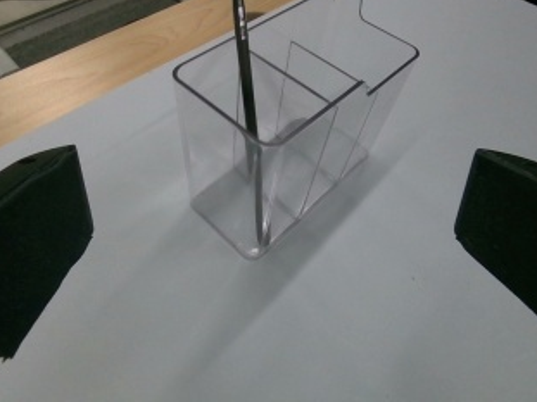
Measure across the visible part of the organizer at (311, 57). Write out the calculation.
True span ≈ 14.4 cm
Opposite edges: (191, 189), (366, 21)
Span in pixels = √((366 - 191)² + (189 - 21)²) = 243 px
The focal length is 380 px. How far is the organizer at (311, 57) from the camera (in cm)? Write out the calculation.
Depth = focal length · true span / span in pixels = 380 · 14.4 / 243 = 22.5 cm
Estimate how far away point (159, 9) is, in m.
1.518
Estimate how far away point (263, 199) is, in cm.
16.9
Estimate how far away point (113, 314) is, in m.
0.200
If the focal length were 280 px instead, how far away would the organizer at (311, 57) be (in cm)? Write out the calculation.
Depth = focal length · true span / span in pixels = 280 · 14.4 / 243 = 16.6 cm
